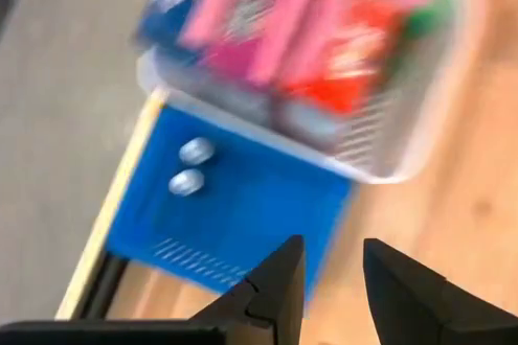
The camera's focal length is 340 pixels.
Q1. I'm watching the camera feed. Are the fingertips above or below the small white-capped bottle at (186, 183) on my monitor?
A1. below

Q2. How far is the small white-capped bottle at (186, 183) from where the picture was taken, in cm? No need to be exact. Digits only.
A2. 26

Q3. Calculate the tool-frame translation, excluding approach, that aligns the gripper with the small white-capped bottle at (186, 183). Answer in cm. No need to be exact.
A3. left by 10, then down by 3

